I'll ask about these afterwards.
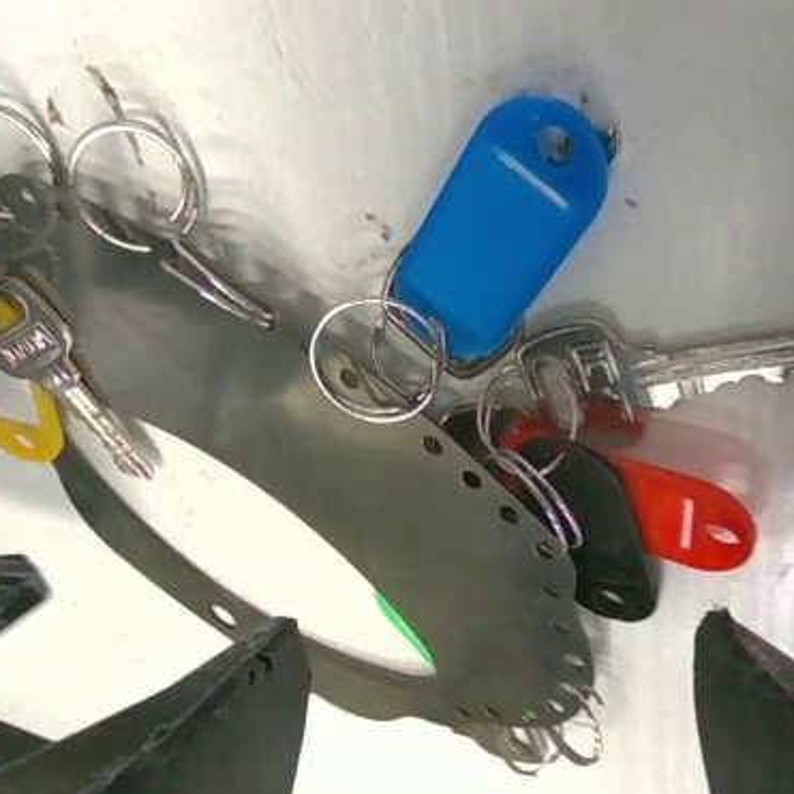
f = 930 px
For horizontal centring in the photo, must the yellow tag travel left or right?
Right
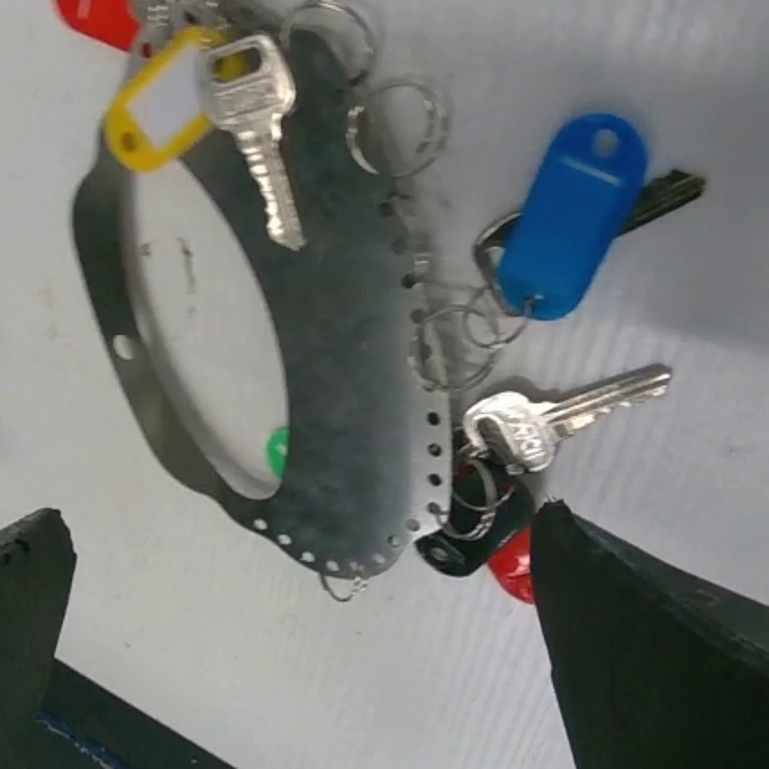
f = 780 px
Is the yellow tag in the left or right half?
Left
